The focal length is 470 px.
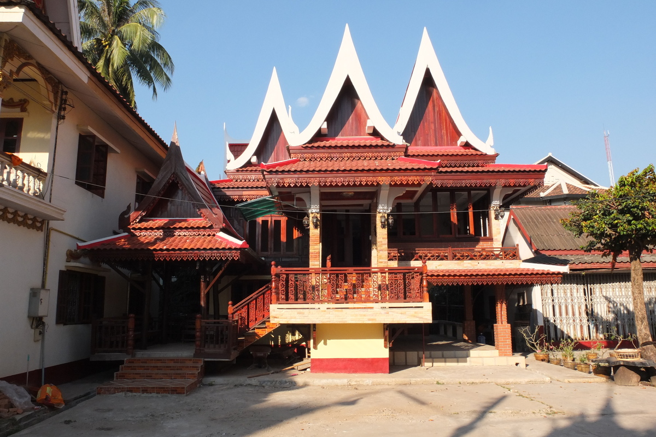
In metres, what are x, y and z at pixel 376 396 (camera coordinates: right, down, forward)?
(0.91, 3.32, 8.86)

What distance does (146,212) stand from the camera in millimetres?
11625

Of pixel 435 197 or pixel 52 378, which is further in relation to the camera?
pixel 435 197

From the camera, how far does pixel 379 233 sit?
11703 mm

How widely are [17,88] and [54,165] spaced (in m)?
1.62

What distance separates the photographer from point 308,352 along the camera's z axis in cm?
1252

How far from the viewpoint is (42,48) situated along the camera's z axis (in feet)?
27.9

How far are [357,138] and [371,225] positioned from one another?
2505 millimetres

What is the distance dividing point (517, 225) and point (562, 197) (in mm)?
8695

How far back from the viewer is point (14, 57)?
852cm

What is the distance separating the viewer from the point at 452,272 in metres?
12.0

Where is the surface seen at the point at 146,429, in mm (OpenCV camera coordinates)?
(-2639, 3073, 6895)

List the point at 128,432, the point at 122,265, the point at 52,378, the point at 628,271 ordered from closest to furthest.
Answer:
the point at 128,432
the point at 52,378
the point at 122,265
the point at 628,271

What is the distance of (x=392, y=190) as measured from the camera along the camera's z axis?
11734 mm

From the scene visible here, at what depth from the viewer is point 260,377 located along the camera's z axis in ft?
33.7

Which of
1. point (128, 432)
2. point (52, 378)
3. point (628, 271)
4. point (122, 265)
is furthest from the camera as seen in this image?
point (628, 271)

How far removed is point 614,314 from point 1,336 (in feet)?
49.8

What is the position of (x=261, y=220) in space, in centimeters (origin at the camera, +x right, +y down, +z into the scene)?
(-210, 5, 1500)

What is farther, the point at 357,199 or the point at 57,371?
the point at 357,199

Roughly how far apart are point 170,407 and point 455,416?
4.74m

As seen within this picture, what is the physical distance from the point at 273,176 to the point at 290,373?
4.54m

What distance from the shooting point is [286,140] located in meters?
16.8

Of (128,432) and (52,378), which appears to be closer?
(128,432)
